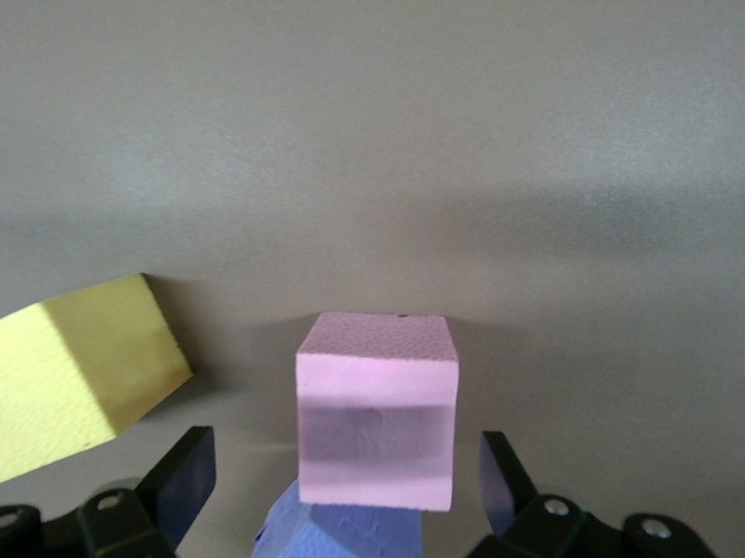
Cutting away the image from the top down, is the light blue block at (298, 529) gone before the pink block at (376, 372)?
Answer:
no
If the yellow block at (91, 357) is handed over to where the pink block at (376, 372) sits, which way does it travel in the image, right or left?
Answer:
right
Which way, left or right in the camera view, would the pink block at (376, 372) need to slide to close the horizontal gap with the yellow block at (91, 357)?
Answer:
left
